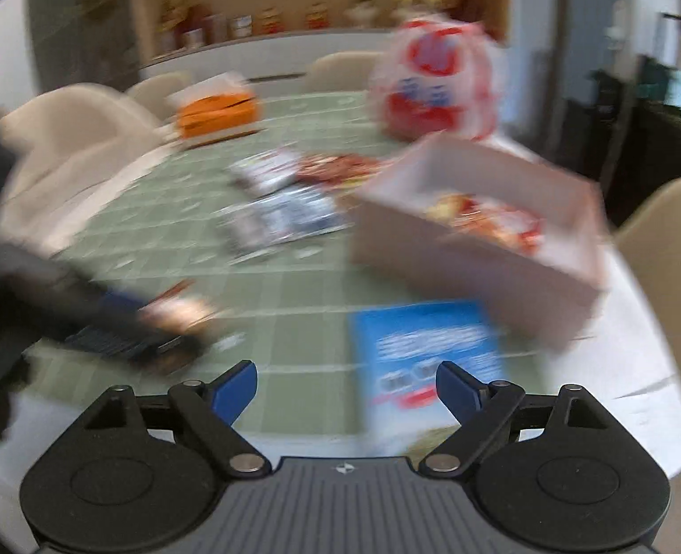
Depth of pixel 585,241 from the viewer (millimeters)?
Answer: roughly 246 mm
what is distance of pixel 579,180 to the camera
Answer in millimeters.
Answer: roughly 284 mm
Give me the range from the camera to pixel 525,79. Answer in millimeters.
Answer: roughly 2501 mm
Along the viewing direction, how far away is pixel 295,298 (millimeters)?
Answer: roughly 256 mm
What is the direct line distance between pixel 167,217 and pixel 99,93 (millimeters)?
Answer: roughly 403 mm
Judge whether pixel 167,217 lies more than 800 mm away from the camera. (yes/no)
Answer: no
